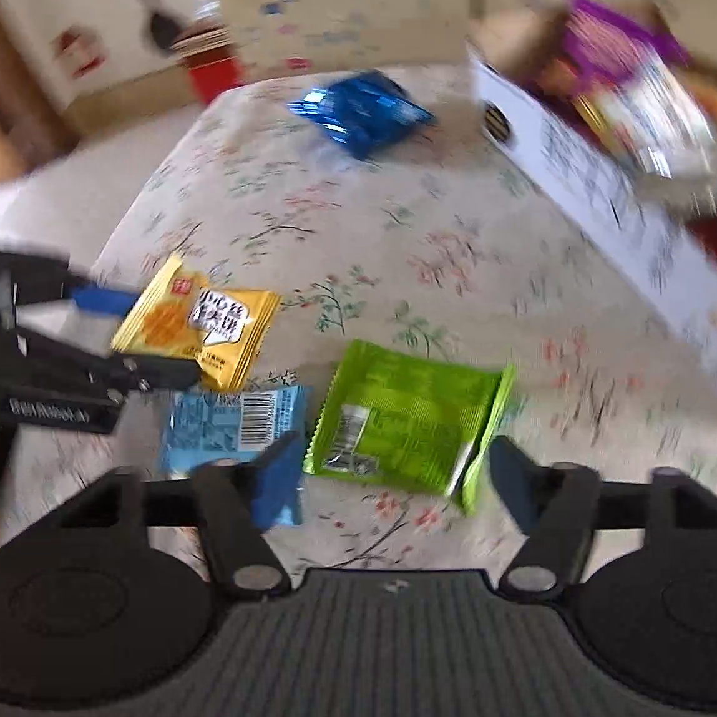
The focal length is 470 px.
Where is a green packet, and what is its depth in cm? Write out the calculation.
Pixel: (410, 409)
Edges: (391, 488), (424, 359)
Apparent size = √((424 - 391)² + (488 - 359)²) = 133 px
Actual size ≈ 6.1 cm
Distance = focal length · actual size / apparent size = 470 · 6.1 / 133 = 21.6 cm
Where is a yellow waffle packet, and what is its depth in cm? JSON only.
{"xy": [198, 321], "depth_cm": 24.0}
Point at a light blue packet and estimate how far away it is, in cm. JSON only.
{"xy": [229, 415], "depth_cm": 21.5}
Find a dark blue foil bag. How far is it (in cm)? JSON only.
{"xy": [364, 112], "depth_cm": 30.5}
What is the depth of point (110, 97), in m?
1.031
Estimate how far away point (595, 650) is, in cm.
4.1
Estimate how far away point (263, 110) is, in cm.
39.9
